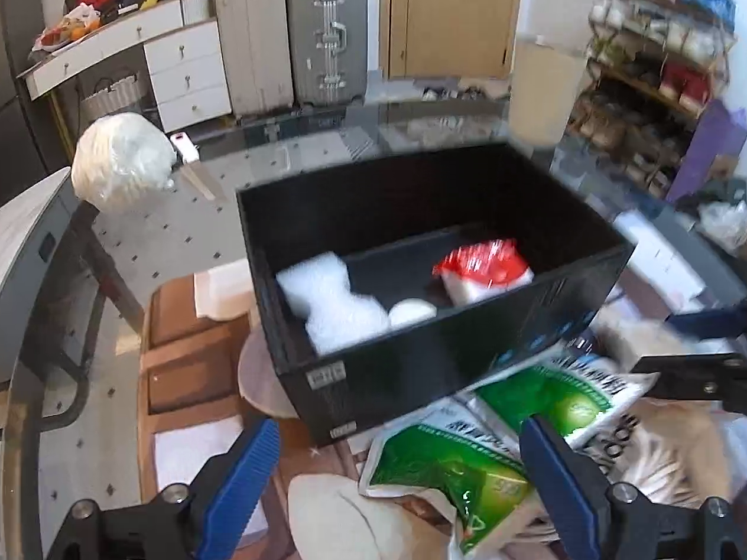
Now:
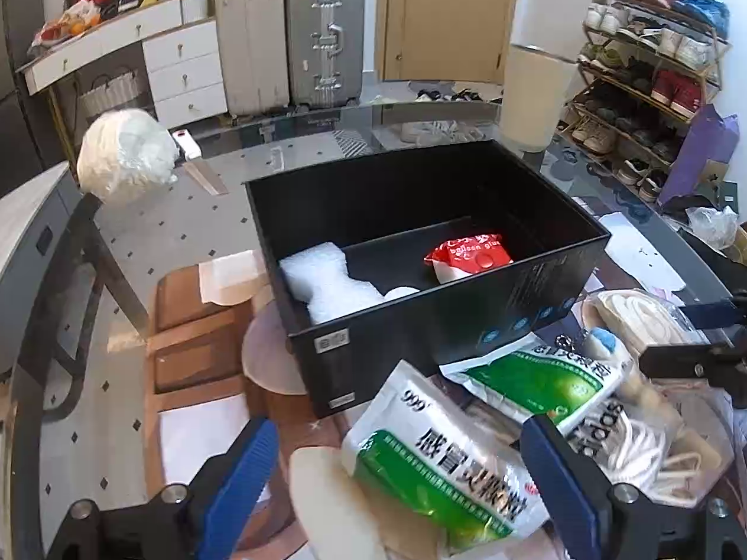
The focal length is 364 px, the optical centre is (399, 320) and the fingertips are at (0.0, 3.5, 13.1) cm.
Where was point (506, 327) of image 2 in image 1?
[521, 347]
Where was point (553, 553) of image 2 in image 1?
out of view
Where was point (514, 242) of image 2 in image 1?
[530, 251]
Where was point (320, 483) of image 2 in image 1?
[320, 514]
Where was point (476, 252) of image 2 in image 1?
[488, 263]
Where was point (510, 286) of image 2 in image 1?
[527, 302]
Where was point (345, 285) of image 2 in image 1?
[346, 300]
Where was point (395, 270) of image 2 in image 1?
[401, 282]
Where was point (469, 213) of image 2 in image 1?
[481, 218]
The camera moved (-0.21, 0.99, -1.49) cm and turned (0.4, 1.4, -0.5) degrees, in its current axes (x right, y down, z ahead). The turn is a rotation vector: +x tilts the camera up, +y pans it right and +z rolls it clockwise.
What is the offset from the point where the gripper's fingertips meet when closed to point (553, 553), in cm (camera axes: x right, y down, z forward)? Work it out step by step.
Match in image 1: out of view, so can't triangulate
Estimated depth ≈ 13.7 cm
Right of the camera ≈ 7.4 cm
Down from the camera ≈ 11.2 cm
From the fingertips = (right, down, depth) - fingertips = (7.4, 11.2, 13.7) - (0.0, 3.5, 13.1) = (7.4, 7.7, 0.6) cm
Would closing now pinch that exact spot? no
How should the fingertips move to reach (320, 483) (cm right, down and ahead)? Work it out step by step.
Match in image 1: (320, 514)
Lens distortion: too large to triangulate
Estimated depth ≈ 15.7 cm
Right of the camera ≈ -3.7 cm
Down from the camera ≈ 7.7 cm
From the fingertips = (right, down, depth) - fingertips = (-3.7, 7.7, 15.7) - (0.0, 3.5, 13.1) = (-3.7, 4.2, 2.6) cm
Would closing now pinch that exact spot? no
